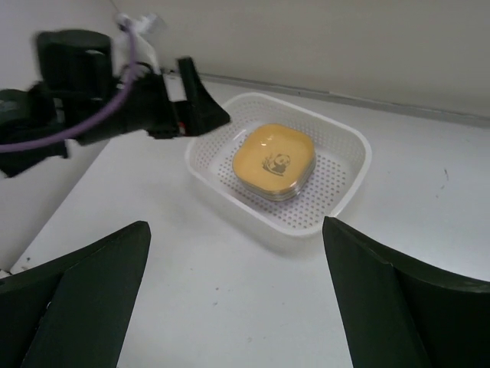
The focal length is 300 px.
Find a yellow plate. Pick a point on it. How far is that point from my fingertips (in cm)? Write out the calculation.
Where the fingertips would meet: at (235, 225), depth ≈ 14.9 cm
Yellow plate: at (272, 160), depth ≈ 60.9 cm
Forward = object depth - fingertip depth = 60.9 - 14.9 = 46.0 cm
Right of the fingertips ≈ 5.8 cm
Down from the fingertips ≈ -7.0 cm
Total distance = √(forward² + right² + down²) = √(46.0² + 5.8² + (-7.0)²) = 46.9 cm
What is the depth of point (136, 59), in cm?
34.1
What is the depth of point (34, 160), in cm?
31.8
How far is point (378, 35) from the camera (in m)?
0.554
